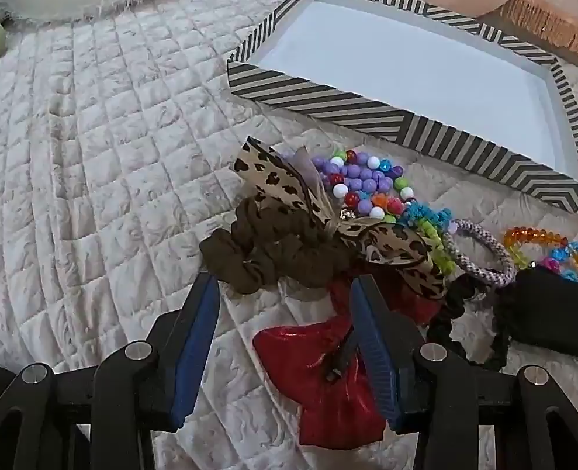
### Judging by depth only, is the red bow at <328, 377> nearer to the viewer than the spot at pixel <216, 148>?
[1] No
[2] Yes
2

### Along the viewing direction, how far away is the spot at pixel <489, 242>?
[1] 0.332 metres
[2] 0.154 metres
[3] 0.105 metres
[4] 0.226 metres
4

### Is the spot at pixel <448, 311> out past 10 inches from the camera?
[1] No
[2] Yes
1

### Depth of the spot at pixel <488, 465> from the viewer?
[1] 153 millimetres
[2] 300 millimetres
1

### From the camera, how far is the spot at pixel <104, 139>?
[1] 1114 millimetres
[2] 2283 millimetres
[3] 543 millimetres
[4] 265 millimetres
4

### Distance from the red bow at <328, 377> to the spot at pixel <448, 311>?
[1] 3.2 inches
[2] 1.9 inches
1

